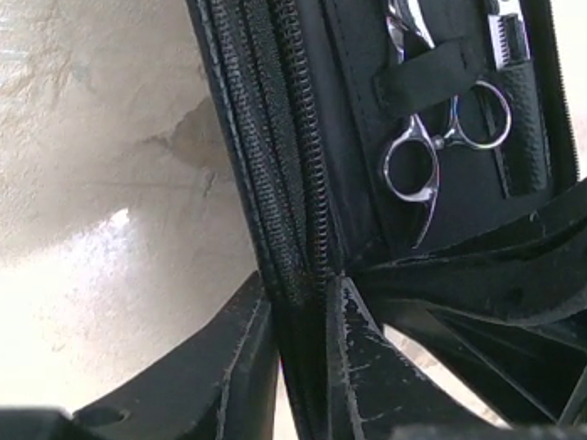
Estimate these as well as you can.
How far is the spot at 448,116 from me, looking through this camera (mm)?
229mm
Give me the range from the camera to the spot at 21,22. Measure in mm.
176mm
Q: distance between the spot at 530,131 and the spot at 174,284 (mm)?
143mm
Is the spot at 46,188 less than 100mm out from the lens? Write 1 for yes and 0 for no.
0
